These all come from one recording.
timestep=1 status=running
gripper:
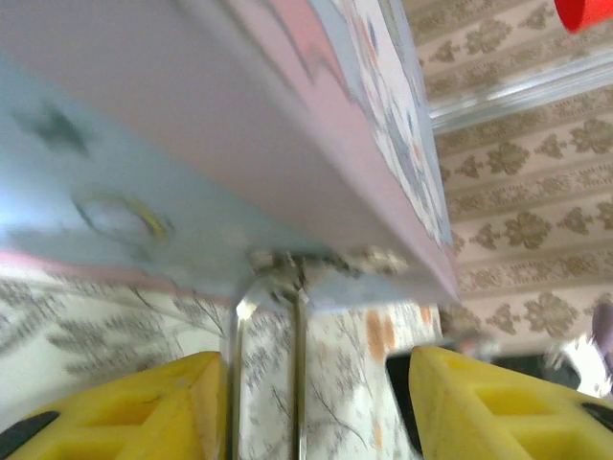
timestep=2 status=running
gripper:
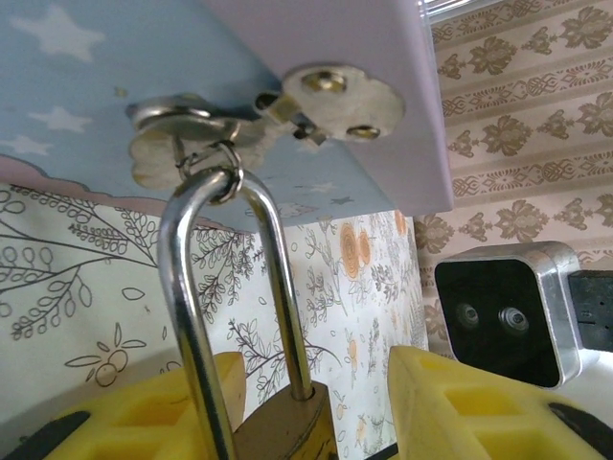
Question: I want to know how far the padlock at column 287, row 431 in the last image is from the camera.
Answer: 8cm

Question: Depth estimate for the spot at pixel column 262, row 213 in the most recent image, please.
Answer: 7cm

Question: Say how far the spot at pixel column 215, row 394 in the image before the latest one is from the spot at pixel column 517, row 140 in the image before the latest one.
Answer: 75cm

